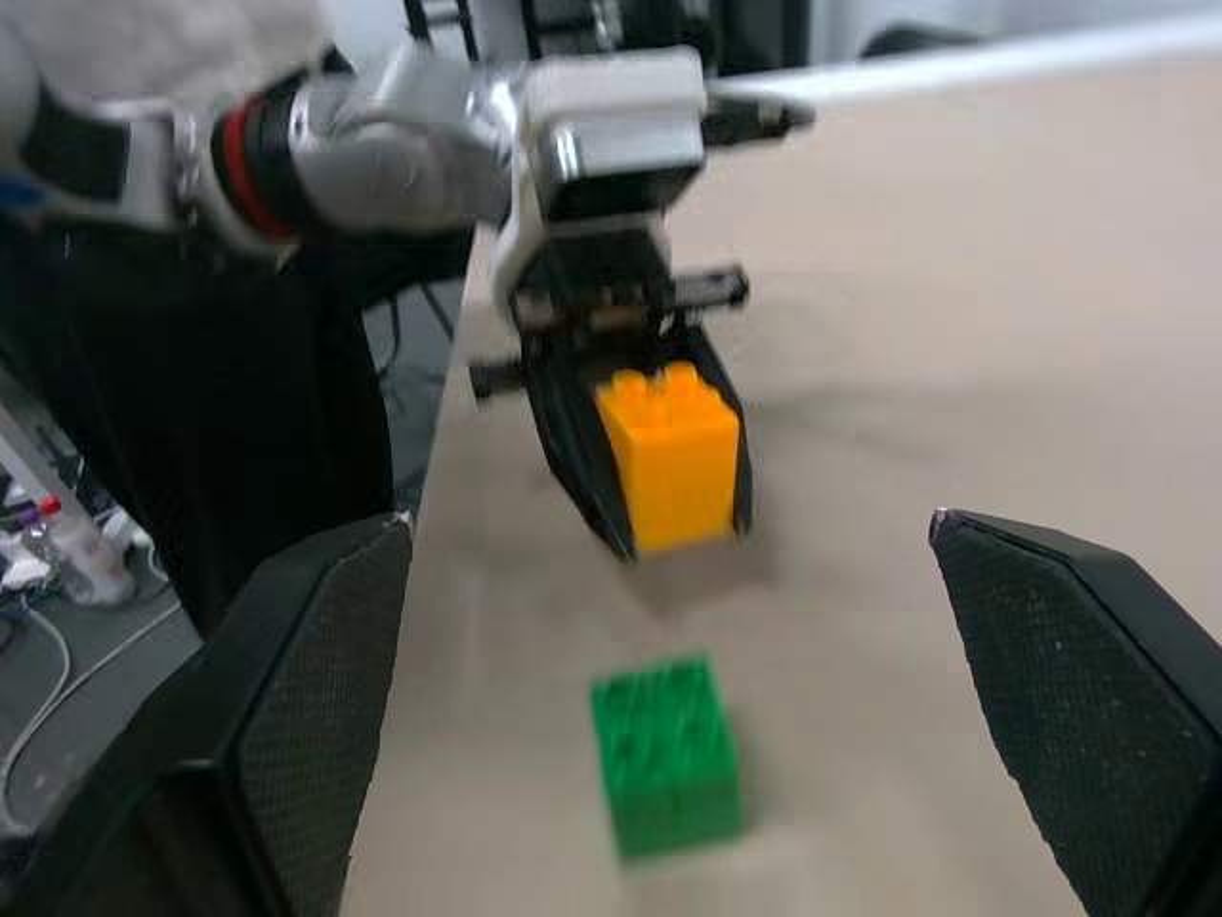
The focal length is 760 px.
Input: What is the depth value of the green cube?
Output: 15.8cm.
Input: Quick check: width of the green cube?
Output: 2.8cm.
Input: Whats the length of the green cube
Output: 4.1cm.
